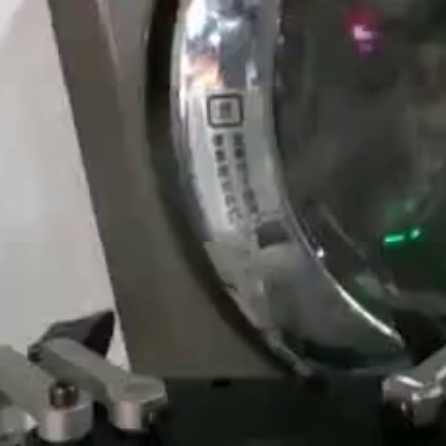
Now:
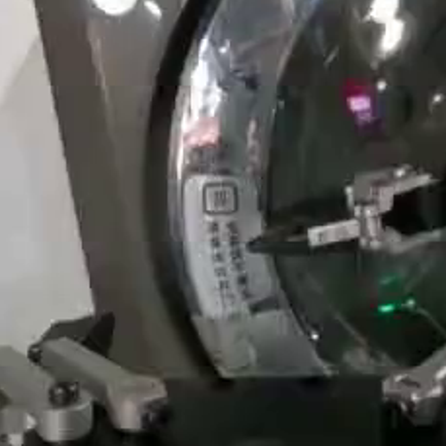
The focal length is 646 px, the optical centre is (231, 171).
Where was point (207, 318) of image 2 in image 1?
[218, 242]
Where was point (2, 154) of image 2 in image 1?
[1, 103]
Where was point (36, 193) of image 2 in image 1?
[36, 142]
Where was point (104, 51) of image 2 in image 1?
out of view
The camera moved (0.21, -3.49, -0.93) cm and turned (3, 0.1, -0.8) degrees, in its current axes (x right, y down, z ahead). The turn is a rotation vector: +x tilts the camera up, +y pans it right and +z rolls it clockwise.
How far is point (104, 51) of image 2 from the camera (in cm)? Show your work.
In image 1: out of view, so can't triangulate
Depth by eye ≈ 45.9 cm
